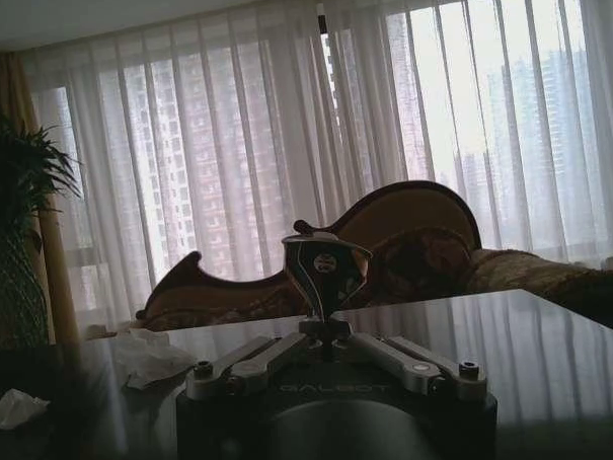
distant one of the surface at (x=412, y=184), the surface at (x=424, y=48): the surface at (x=424, y=48)
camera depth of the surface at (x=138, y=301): 2.6 meters
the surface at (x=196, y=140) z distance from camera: 2.5 meters
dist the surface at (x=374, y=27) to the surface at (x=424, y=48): 0.3 meters
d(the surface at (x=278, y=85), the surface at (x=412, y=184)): 1.2 meters
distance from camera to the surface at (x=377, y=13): 2.5 meters
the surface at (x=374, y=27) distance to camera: 2.5 meters
